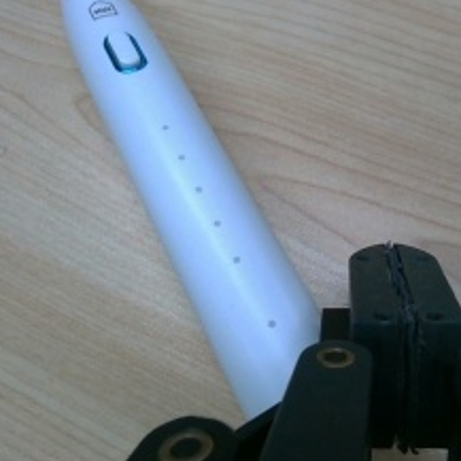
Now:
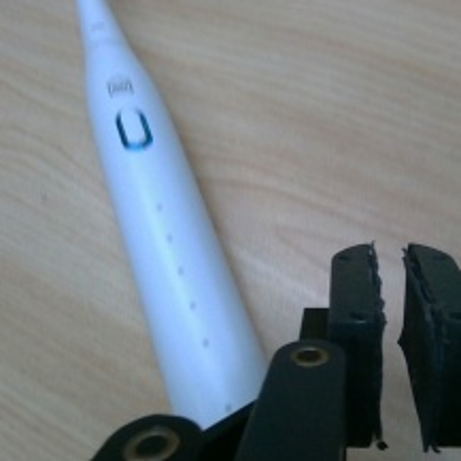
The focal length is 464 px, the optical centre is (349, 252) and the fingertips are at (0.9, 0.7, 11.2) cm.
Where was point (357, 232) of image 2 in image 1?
[347, 179]
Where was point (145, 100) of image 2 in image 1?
[133, 26]
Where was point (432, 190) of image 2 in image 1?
[426, 132]
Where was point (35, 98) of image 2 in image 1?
out of view
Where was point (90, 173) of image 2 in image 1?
[55, 122]
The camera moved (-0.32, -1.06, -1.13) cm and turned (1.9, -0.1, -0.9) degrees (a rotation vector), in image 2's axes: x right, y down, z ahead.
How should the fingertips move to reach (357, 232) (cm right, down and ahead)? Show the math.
In image 1: (347, 179)
Lens distortion: small
With the camera's turn undone = (347, 179) rotated by (-1.9, 0.1, 0.9) degrees = (349, 195)
Disparity in y = 195 - 232 = -37 px
Pixels from centre = 195 - 252 = -57 px
Depth = (focal length * move down - pixels from centre * move ahead) / disparity = (464 * (-1.06) - (-57) * (-1.13)) / (-37) = (-491.84 - 64.41) / (-37) = -556.25 / (-37) = 15.0 cm
Right of the camera = (x - centre x) * depth / focal length = (357 - 349) * 15.0 / 464 = 0.3 cm
Down from the camera = (y - centre y) * depth / focal length = (232 - 252) * 15.0 / 464 = -0.6 cm
Offset = (right, down, depth) - fingertips = (0.3, -0.6, 15.0) - (0.9, 0.7, 11.2) = (-0.6, -1.3, 3.8) cm
Would the fingertips close on that exact spot? no
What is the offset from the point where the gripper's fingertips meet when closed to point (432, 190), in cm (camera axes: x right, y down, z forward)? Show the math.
In image 1: (426, 132)
Lens distortion: small
With the camera's turn undone = (426, 132) rotated by (-1.9, 0.1, 0.9) degrees = (428, 149)
Disparity in y = 149 - 190 = -41 px
Pixels from centre = 149 - 252 = -103 px
Depth = (focal length * move down - pixels from centre * move ahead) / disparity = (464 * (-1.06) - (-103) * (-1.13)) / (-41) = (-491.84 - 116.39) / (-41) = -608.23 / (-41) = 14.8 cm
Right of the camera = (x - centre x) * depth / focal length = (432 - 349) * 14.8 / 464 = 2.6 cm
Down from the camera = (y - centre y) * depth / focal length = (190 - 252) * 14.8 / 464 = -2.0 cm
Offset = (right, down, depth) - fingertips = (2.6, -2.0, 14.8) - (0.9, 0.7, 11.2) = (1.7, -2.7, 3.6) cm
Would the fingertips close on that exact spot? no
